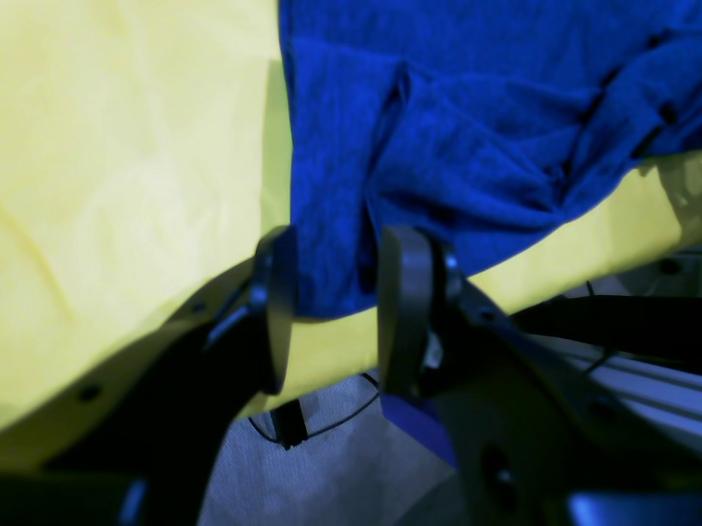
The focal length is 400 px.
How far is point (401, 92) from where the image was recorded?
6.85 inches

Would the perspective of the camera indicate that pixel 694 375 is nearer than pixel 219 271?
No

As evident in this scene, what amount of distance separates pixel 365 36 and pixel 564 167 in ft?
0.462

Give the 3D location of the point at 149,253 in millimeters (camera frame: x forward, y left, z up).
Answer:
(143, 73, 4)

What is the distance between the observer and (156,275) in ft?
0.473

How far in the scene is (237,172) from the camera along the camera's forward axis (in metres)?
0.157

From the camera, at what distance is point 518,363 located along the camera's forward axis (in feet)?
0.227

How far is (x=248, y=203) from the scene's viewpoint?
0.160m

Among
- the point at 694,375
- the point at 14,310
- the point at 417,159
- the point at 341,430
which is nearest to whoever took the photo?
the point at 14,310

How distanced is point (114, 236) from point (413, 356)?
111 millimetres

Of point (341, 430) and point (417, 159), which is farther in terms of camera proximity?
point (341, 430)

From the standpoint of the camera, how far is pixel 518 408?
68 millimetres

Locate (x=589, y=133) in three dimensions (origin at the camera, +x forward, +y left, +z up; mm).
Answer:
(238, -143, 78)

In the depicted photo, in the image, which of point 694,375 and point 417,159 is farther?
point 694,375

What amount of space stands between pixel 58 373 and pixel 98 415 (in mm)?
99

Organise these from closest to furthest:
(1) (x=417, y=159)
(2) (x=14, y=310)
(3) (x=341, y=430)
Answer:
(2) (x=14, y=310) < (1) (x=417, y=159) < (3) (x=341, y=430)

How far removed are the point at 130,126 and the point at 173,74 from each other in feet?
0.082

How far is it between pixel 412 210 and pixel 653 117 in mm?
196

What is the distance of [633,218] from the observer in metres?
0.292

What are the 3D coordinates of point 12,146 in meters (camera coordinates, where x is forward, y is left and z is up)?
(0.124, 0.107, 0.037)

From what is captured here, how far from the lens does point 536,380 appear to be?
0.213 feet

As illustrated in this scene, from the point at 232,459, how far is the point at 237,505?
12.6 cm

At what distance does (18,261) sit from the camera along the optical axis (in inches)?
4.93
